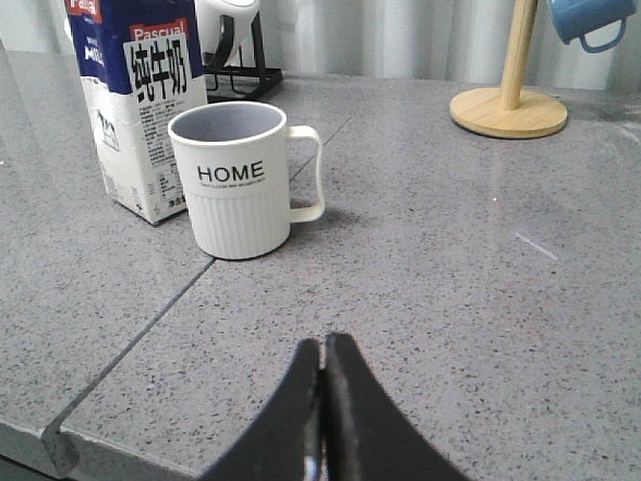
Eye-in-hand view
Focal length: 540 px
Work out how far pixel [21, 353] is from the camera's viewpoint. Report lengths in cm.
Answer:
approx. 33.1 cm
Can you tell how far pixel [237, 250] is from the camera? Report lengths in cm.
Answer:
approx. 39.4 cm
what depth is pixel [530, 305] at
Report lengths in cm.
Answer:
approx. 34.4 cm
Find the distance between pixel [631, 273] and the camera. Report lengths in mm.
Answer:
approx. 367 mm
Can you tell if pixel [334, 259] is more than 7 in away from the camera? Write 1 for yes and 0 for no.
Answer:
1
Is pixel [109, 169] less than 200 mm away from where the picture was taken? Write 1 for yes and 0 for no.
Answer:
0
